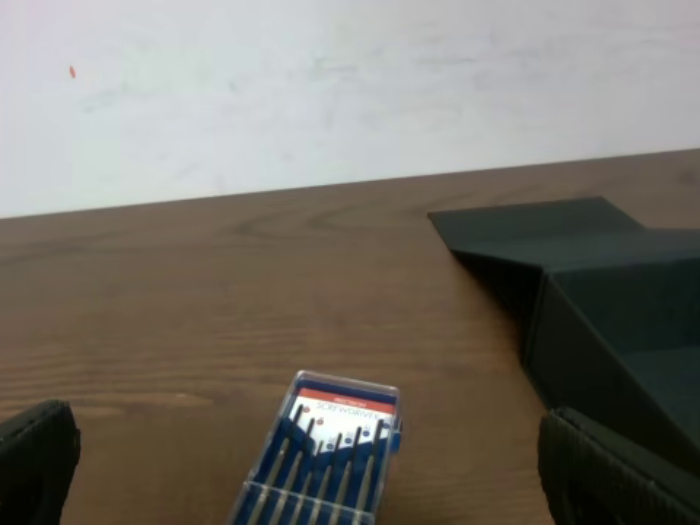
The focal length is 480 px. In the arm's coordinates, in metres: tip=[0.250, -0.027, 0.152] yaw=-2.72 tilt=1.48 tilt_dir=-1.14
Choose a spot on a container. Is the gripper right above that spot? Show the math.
Container: pixel (656, 315)
Where the gripper would land: below the picture
Error right in the picture ≈ 0.218 m
Error up in the picture ≈ 0.182 m
Picture right, in the arm's axes = (cos(yaw), sin(yaw)) = (cos(-2.72), sin(-2.72)) = (-0.912, -0.409)
Picture up, in the arm's axes = (-sin(yaw), cos(yaw)) = (0.409, -0.912)
Move = error right × picture right + error up × picture up = 0.218 × (-0.912, -0.409) + 0.182 × (0.409, -0.912) = (-0.124, -0.255) m
New position = tip + move = (0.250, -0.027) + (-0.124, -0.255) = (0.126, -0.282) m
Length of the move = √((-0.124)² + (-0.255)²) = 0.284 m
Lined up (within 0.02 m)? 0.284 ≥ 0.02, so no
